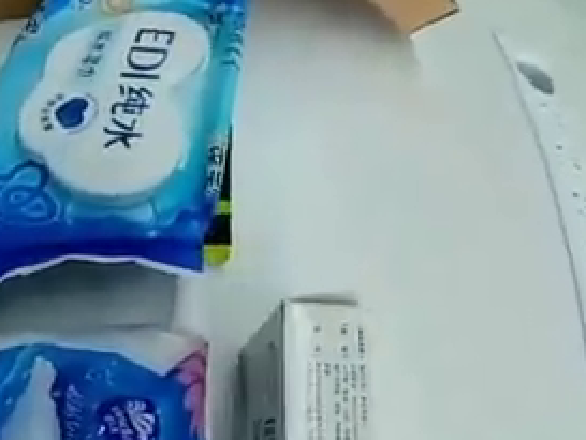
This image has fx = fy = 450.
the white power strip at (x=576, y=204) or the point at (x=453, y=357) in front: the point at (x=453, y=357)
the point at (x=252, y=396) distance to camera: 14.6 cm
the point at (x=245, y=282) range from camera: 18.7 cm
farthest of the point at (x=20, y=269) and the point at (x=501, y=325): the point at (x=501, y=325)
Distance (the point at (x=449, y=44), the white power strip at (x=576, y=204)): 15.0 cm
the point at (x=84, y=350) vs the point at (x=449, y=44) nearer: the point at (x=84, y=350)
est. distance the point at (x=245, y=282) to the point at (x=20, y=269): 9.1 cm
